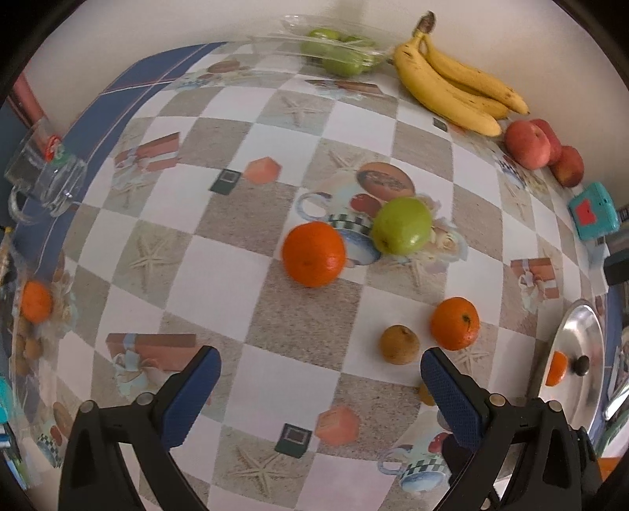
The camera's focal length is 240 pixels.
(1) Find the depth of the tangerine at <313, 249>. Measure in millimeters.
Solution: 135
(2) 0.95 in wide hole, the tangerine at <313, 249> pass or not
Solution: no
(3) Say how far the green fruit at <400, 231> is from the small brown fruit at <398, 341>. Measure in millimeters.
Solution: 68
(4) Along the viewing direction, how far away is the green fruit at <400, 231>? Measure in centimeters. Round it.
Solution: 15
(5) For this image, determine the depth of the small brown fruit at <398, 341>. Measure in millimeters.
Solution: 139
